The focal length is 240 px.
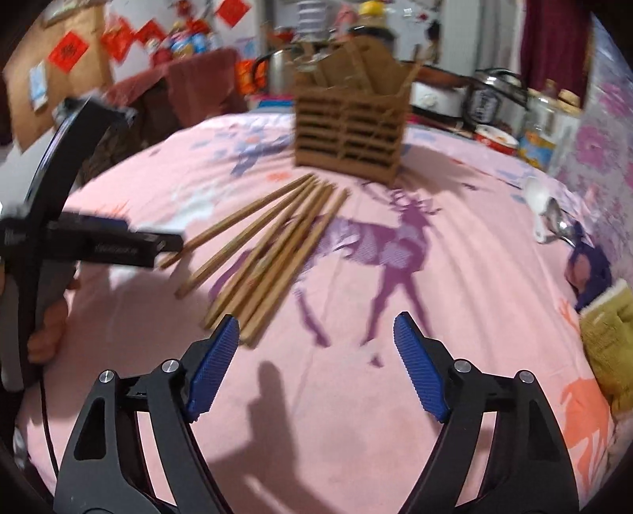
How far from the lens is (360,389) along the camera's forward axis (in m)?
0.120

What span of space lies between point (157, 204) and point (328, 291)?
23.4 centimetres

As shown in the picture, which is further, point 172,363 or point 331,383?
point 331,383

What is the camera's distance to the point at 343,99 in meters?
0.244

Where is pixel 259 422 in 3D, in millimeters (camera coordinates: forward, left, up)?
(104, 30, -90)

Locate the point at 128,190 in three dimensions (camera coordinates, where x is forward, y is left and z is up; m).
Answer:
(0.280, 0.287, 0.094)

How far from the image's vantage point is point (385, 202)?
26.2 cm

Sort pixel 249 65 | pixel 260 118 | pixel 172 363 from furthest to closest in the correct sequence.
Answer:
pixel 249 65 > pixel 260 118 > pixel 172 363

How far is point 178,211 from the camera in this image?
23.6cm

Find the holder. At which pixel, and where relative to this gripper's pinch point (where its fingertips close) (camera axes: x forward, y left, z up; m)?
(350, 131), offset (0.140, -0.040, 0.184)

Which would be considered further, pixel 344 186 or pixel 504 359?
pixel 344 186

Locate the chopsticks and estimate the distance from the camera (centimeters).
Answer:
(273, 253), 19.0 centimeters

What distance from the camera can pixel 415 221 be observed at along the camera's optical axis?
0.235 m

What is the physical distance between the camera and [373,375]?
125 millimetres

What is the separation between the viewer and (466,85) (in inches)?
22.84

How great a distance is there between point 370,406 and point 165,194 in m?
0.315

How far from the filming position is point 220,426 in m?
0.098

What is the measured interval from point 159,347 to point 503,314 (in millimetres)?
255

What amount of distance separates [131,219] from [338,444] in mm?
297

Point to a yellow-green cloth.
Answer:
(611, 339)
